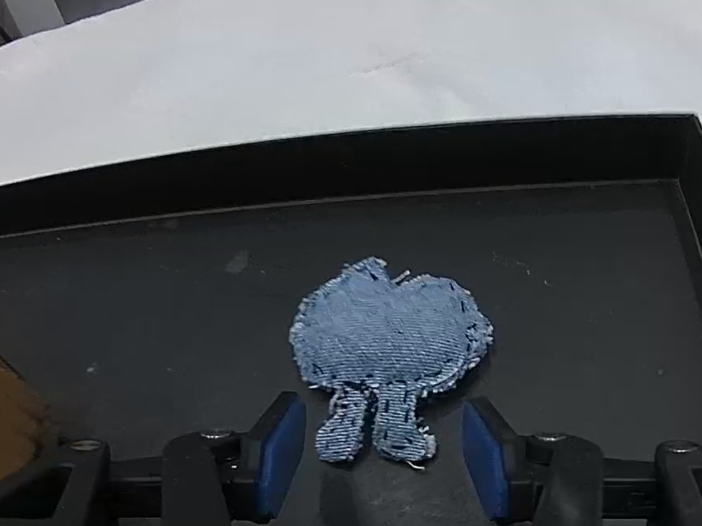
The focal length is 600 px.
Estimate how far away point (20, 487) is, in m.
0.074
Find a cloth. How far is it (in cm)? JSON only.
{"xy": [381, 341], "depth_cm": 18.4}
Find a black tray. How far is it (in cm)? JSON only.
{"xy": [145, 290], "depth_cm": 24.0}
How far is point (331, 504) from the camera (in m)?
0.168
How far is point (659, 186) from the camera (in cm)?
22.3
